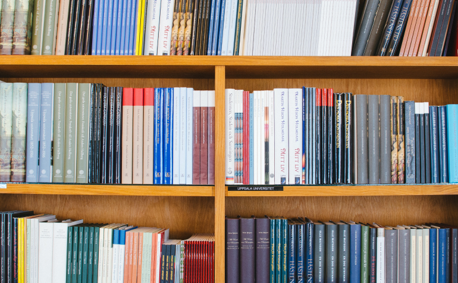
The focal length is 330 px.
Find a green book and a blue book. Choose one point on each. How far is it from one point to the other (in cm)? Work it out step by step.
Green book: at (83, 132), depth ≈ 82.0 cm
Blue book: at (33, 133), depth ≈ 82.1 cm
Offset in the image plane ≈ 12.8 cm
Depth offset = 82.1 − 82.0 = 0.1 cm
Straight-line distance = √(offset in the image plane² + depth offset²) = √(12.8² + 0.1²) = 12.8 cm
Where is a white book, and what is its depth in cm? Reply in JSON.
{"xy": [175, 136], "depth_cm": 82.0}
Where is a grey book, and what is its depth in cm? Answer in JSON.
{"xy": [58, 134], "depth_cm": 81.9}
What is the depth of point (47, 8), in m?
0.843
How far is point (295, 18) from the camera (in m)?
0.835
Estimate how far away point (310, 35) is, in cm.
83.6
